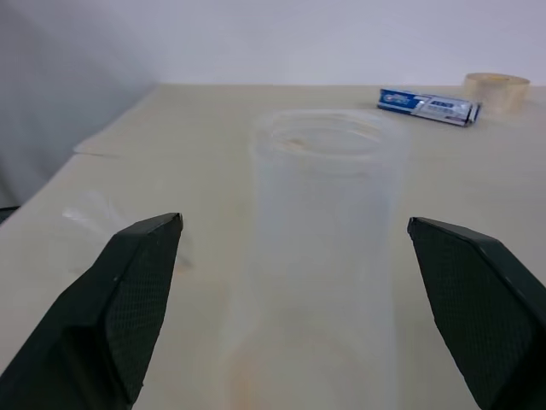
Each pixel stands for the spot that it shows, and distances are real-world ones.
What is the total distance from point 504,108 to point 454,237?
574 mm

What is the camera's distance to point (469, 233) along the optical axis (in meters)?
0.08

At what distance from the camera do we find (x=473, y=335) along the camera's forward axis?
7.1 centimetres

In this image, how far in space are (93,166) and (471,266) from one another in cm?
39.2

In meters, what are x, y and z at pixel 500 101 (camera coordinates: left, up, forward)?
(-0.360, 0.168, 0.526)

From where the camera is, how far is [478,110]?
1.539 ft

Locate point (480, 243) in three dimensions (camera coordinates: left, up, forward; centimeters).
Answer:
(-4.6, -0.8, 7.3)

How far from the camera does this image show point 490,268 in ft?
0.22

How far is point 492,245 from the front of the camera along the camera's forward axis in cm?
7.3

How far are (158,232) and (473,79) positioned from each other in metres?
0.63

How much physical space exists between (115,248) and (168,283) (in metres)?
0.02

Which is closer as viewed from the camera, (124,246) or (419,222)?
(124,246)

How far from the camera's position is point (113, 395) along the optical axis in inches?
2.54

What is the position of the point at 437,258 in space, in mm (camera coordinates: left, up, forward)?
(-43, -13, 87)

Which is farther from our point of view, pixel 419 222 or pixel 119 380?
pixel 419 222

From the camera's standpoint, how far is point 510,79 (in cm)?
53.6

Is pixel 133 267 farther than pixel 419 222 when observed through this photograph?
No

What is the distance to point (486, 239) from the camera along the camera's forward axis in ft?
0.24

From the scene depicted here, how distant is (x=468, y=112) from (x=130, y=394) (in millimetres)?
527

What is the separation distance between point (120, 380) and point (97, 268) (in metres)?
0.02

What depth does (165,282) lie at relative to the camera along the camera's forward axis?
0.285 feet
